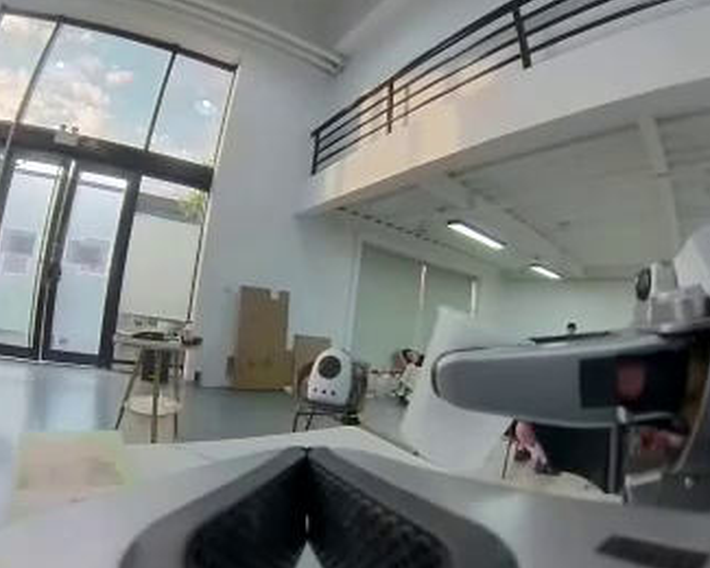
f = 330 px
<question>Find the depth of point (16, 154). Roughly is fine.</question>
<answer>Approximately 233 centimetres</answer>
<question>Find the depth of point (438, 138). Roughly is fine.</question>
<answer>Approximately 260 centimetres</answer>
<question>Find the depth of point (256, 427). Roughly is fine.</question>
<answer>Approximately 249 centimetres</answer>
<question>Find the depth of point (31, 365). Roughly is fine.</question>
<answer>Approximately 231 centimetres</answer>
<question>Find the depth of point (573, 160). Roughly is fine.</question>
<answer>Approximately 252 centimetres</answer>
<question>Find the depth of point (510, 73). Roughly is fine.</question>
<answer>Approximately 228 centimetres</answer>
